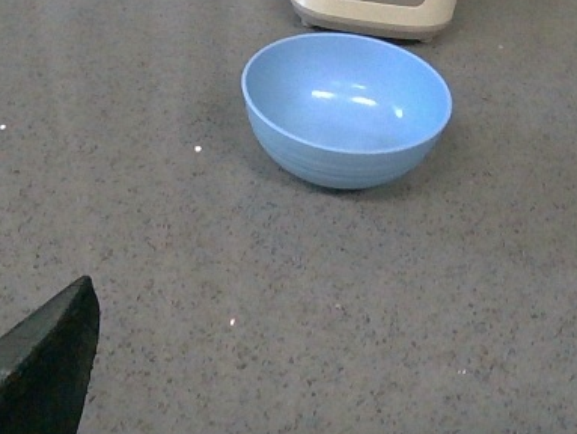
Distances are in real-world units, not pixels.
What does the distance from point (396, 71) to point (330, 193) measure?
109 millimetres

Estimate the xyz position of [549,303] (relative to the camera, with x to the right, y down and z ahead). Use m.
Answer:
(0.139, 0.046, 0.325)

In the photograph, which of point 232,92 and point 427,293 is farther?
point 232,92

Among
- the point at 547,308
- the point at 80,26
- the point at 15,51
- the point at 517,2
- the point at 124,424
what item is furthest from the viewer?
the point at 517,2

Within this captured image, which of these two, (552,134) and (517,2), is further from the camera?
(517,2)

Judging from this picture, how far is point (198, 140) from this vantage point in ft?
1.290

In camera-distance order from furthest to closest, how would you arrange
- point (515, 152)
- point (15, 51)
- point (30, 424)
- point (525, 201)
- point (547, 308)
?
point (15, 51) → point (515, 152) → point (525, 201) → point (547, 308) → point (30, 424)

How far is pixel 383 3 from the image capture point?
0.494m

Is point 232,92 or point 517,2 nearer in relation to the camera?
point 232,92

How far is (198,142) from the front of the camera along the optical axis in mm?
392

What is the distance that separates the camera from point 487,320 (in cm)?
31.5

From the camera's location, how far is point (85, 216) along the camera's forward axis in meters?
0.340

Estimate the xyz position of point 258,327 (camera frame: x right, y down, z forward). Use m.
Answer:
(-0.015, 0.054, 0.300)

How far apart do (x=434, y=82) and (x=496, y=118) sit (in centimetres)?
8.3

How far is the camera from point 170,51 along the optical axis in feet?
1.531

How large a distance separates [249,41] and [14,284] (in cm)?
27.6

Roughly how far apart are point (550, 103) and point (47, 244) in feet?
1.232

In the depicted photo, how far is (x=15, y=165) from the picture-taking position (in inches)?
14.31

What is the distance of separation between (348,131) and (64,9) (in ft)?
0.913

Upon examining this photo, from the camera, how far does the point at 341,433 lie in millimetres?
268

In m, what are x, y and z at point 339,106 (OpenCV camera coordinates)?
(0.037, -0.079, 0.426)

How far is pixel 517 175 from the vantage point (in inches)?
15.60

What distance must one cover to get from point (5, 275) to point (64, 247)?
32 mm
